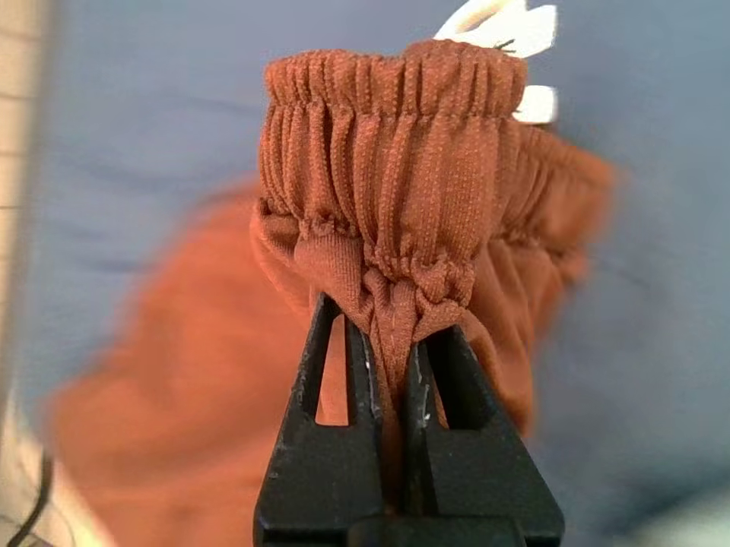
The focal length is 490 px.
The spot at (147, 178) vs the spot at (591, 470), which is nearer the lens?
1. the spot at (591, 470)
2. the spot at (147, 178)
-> 1
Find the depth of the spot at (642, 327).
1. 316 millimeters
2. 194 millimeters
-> 2
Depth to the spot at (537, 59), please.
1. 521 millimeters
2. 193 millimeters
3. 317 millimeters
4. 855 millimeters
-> 2
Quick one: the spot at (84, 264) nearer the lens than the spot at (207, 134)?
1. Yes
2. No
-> 2
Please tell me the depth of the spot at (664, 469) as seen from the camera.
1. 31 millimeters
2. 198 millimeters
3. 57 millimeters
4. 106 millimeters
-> 2
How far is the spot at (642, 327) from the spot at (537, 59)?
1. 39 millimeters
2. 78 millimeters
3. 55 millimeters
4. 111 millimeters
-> 4
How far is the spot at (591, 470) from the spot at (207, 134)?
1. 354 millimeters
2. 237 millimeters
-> 2
